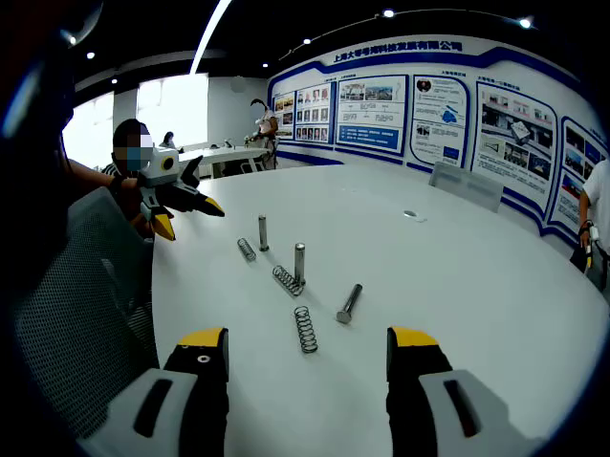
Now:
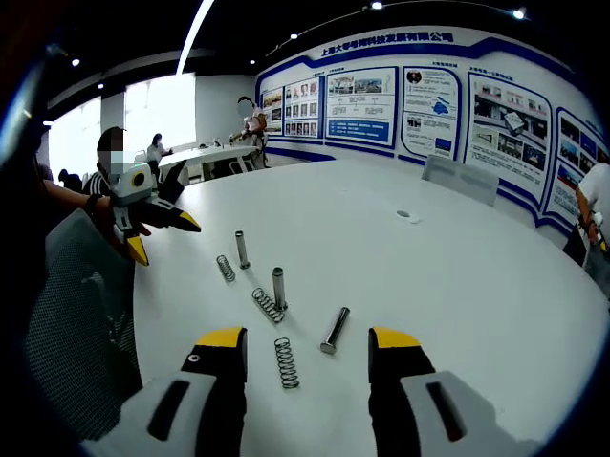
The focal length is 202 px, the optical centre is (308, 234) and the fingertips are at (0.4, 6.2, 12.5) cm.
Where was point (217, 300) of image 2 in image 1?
[238, 277]
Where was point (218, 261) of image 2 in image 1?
[239, 243]
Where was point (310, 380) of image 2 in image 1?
[327, 345]
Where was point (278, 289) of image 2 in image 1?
[298, 266]
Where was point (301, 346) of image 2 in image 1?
[319, 316]
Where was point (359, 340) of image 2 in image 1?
[371, 318]
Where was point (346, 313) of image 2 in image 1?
[359, 290]
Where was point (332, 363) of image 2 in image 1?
[347, 332]
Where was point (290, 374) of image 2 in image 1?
[309, 340]
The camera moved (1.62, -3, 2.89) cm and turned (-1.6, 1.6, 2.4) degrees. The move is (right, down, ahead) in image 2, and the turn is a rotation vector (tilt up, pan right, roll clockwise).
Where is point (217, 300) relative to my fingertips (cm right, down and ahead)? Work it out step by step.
Match in image 1: (238, 277)
Lens distortion: too large to triangulate
Depth by eye ≈ 22.9 cm
Right of the camera ≈ -11.6 cm
Down from the camera ≈ 8.4 cm
Offset = (right, down, depth) - fingertips = (-11.6, 8.4, 22.9) - (0.4, 6.2, 12.5) = (-12.0, 2.2, 10.4) cm
Would the fingertips close on that exact spot? no
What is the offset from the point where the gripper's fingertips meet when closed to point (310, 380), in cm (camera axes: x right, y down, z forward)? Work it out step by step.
Match in image 1: (327, 345)
Lens distortion: too large to triangulate
Depth by eye ≈ 15.1 cm
Right of the camera ≈ 0.1 cm
Down from the camera ≈ 13.4 cm
Offset = (right, down, depth) - fingertips = (0.1, 13.4, 15.1) - (0.4, 6.2, 12.5) = (-0.3, 7.2, 2.6) cm
Would the fingertips close on that exact spot? no
